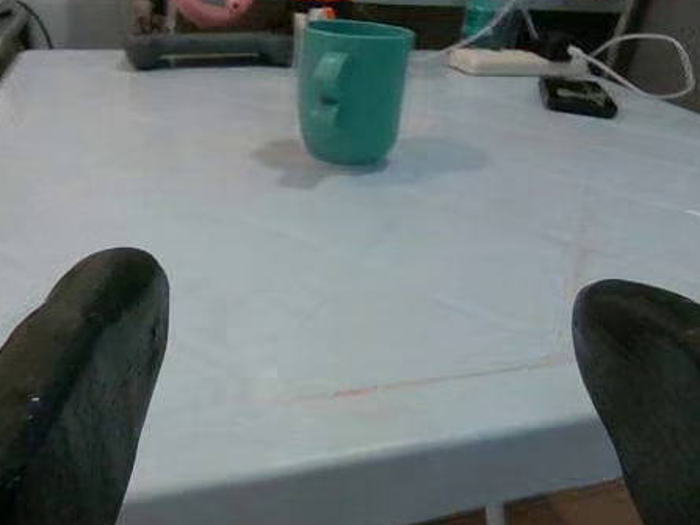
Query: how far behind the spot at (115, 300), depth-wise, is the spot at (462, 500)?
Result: 6.3 inches
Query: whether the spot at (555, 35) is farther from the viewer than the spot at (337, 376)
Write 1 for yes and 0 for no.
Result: 1
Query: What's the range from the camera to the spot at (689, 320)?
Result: 3.1 inches
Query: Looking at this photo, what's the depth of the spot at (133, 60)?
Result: 26.9 inches
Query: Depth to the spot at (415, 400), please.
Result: 9.8 inches
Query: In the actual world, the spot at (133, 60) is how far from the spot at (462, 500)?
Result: 23.9 inches
